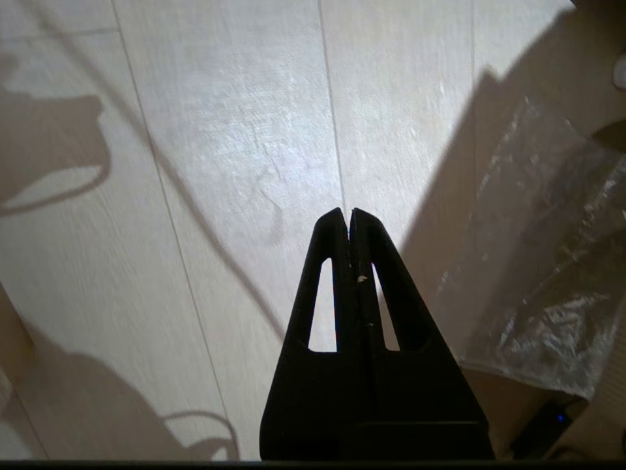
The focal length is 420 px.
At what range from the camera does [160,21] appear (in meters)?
0.39

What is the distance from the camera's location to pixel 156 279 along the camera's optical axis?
463 mm

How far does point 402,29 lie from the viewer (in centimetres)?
47.3

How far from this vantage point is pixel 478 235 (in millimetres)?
602

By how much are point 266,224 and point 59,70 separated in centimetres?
24.7

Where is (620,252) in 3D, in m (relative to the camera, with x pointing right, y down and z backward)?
(0.484, 0.027, -0.656)

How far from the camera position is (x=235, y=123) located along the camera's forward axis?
0.44 m

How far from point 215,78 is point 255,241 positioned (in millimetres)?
181

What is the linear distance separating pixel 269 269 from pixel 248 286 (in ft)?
0.11

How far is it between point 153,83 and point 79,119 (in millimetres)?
76

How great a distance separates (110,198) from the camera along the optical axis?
16.56 inches

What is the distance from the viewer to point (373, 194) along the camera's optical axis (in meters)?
0.53

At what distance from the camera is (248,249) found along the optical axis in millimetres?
490

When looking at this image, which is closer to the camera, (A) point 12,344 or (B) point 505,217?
(A) point 12,344

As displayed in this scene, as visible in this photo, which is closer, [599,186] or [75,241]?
[75,241]

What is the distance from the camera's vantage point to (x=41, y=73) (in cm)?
36.8

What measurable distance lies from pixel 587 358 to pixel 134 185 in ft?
2.23

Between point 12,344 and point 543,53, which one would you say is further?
point 543,53

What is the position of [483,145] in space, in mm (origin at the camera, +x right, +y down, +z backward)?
(228, -120, -561)

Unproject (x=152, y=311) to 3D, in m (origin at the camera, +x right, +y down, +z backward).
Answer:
(-0.180, 0.085, -0.472)

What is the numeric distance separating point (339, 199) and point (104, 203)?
0.26m
